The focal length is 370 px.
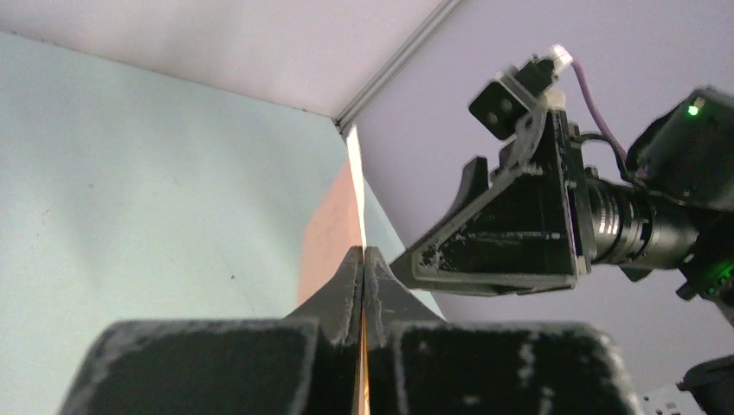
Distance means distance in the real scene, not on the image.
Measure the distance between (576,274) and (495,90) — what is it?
0.141m

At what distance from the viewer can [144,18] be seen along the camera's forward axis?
56.7 cm

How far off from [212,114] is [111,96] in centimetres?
16.1

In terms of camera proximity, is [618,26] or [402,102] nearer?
[618,26]

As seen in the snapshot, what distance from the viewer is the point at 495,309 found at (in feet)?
2.647

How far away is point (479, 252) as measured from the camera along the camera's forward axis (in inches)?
7.33

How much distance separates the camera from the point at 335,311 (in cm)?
8.3

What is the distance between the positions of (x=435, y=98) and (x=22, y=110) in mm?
732

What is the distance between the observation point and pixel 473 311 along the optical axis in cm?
83.4

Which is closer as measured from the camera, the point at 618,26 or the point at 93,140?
the point at 93,140

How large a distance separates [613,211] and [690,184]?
0.130 ft

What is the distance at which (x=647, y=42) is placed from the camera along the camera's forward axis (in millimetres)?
639

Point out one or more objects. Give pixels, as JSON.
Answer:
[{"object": "paper", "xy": [331, 226]}]

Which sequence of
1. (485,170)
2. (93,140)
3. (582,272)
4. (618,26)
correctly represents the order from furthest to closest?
(618,26) > (93,140) > (485,170) > (582,272)

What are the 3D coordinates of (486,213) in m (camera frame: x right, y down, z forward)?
(0.060, 0.003, 0.193)

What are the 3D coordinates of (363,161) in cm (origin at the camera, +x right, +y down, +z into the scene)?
(-1.6, -12.6, 100.5)

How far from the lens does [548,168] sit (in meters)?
0.199

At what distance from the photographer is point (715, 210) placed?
228mm
